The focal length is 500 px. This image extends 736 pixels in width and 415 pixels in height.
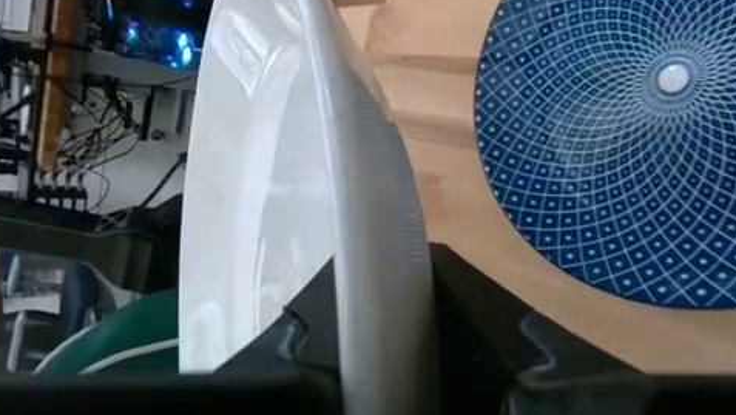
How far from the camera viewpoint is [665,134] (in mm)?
242

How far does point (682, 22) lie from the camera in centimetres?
23.7

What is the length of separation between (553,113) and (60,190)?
1.913 meters

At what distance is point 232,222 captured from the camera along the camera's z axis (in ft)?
0.705

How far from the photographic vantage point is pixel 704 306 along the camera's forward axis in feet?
0.720

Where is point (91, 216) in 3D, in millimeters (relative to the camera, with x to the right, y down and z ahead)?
(-271, 9, 479)

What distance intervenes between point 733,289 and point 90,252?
1.582 feet

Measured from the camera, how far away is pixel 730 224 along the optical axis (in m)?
0.219

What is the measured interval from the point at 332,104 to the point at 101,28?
2461mm

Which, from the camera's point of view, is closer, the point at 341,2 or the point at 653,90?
the point at 653,90

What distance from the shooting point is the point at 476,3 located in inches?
13.75

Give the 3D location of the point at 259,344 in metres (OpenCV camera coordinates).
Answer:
(-0.014, 0.017, 0.063)

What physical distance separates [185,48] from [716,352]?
98.49 inches

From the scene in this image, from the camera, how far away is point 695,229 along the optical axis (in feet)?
0.754

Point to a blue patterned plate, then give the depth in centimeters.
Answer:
(665, 105), 24.2 centimeters

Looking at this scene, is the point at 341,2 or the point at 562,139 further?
the point at 341,2

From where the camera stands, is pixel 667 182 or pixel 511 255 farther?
pixel 511 255

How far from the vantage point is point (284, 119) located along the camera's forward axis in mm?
185
